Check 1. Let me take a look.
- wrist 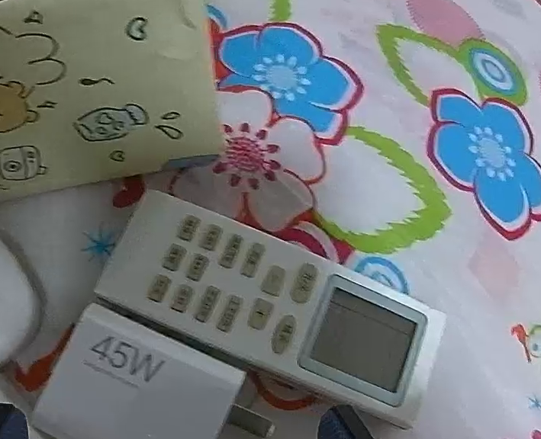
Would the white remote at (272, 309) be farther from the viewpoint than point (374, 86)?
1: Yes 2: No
2
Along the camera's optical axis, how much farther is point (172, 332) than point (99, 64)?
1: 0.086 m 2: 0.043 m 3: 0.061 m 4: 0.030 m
4
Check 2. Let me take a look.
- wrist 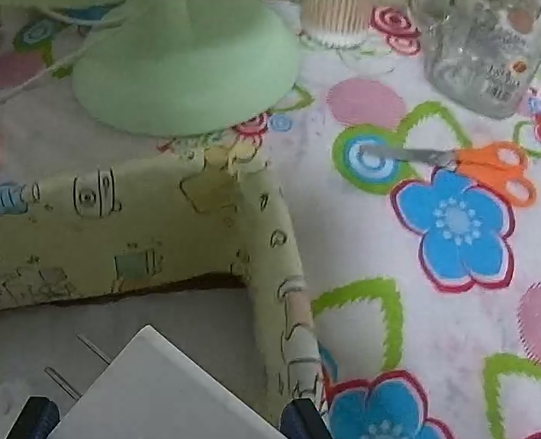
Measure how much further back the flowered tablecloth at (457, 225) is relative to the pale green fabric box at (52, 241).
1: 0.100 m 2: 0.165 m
1
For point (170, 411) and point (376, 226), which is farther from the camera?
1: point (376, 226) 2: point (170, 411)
1
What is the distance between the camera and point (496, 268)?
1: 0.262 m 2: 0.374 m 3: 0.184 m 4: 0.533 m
1
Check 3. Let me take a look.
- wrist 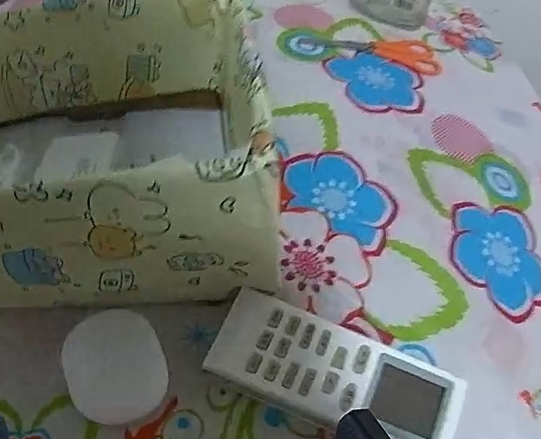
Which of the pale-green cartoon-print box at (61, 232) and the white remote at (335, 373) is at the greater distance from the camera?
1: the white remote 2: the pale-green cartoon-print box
1
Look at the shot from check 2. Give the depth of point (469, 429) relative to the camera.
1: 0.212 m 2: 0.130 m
1
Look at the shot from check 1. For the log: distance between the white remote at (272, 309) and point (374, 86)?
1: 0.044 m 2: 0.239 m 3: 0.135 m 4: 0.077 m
3
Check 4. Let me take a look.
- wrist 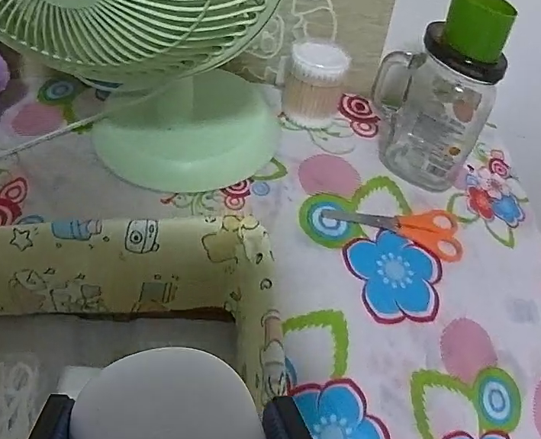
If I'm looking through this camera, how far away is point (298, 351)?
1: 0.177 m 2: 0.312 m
2
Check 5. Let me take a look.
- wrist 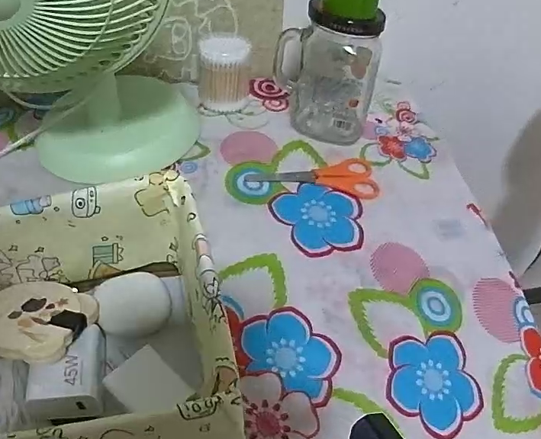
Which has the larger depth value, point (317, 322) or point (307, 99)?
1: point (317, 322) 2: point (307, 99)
2
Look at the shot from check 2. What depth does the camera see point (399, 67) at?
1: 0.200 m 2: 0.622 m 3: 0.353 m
3
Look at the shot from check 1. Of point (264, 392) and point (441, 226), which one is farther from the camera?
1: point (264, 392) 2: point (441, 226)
2
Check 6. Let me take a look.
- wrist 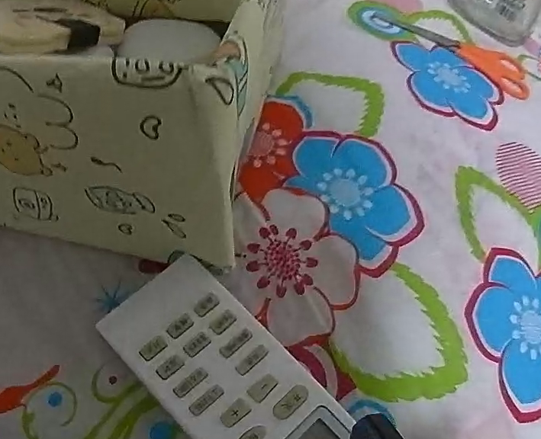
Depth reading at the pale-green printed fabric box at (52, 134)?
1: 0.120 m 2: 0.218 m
1
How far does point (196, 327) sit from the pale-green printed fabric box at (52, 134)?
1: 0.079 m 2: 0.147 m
1
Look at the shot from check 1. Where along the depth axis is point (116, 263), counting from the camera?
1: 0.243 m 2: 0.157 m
2
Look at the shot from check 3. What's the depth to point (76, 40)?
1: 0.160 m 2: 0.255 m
2
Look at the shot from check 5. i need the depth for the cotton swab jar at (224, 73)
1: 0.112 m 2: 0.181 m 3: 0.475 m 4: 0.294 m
3
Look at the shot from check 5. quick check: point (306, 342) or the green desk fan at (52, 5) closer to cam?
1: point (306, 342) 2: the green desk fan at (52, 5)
2
